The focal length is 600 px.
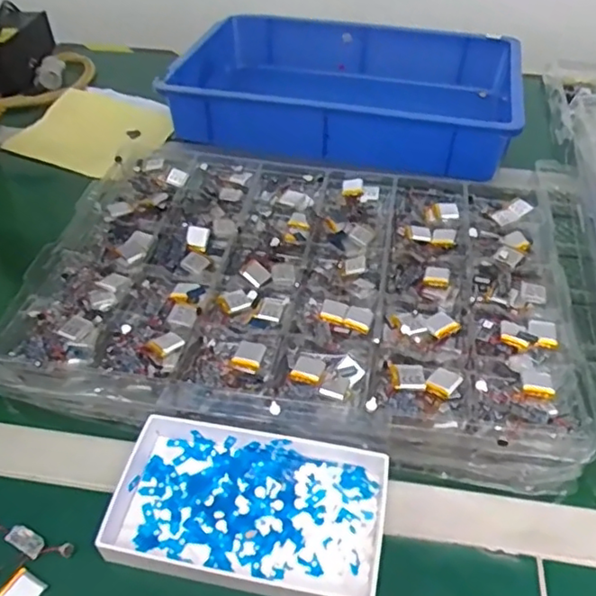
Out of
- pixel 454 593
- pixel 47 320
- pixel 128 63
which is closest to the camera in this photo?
pixel 454 593

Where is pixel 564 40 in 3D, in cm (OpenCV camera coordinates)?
(82.1, -79.1, 185.8)

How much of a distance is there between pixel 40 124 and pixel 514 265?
2.181 ft

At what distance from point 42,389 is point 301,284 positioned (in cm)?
22.1

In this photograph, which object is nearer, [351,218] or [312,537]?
[312,537]

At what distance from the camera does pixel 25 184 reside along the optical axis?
1189 millimetres

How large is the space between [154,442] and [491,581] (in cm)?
24.9

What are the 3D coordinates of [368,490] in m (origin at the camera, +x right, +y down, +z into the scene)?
(0.049, 0.134, 0.421)

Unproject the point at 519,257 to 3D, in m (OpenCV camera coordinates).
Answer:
(0.195, -0.035, 0.534)

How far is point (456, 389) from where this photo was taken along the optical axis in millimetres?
430

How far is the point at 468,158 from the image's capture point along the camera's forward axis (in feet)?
2.276

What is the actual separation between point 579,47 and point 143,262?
1.812 m

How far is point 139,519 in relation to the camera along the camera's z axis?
0.413 m

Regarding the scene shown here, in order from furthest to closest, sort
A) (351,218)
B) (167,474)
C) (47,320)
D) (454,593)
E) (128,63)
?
1. (128,63)
2. (351,218)
3. (47,320)
4. (167,474)
5. (454,593)

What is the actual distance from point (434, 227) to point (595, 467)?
0.836ft

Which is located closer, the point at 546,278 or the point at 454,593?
the point at 454,593

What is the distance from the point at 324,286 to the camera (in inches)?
20.32

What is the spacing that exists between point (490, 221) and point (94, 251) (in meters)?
0.375

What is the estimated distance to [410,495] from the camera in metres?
0.427

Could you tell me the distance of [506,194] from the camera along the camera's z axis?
0.607 m

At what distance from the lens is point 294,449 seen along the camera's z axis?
43.4cm

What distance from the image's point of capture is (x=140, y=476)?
0.431m

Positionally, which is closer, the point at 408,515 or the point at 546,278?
the point at 408,515
